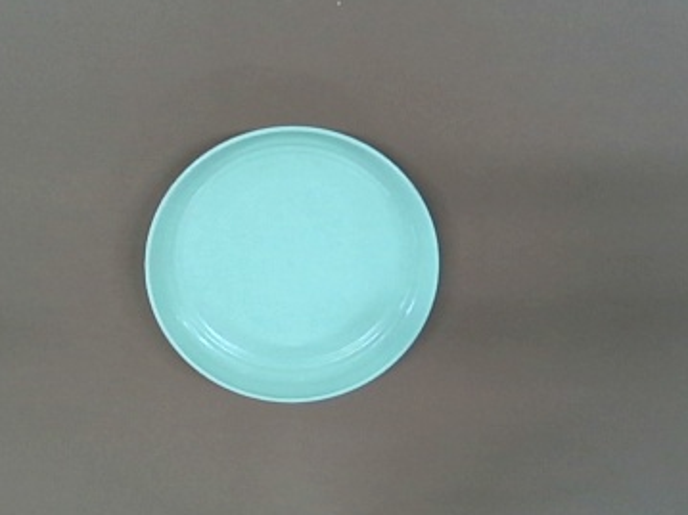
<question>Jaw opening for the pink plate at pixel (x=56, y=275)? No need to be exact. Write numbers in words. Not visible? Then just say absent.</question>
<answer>absent</answer>
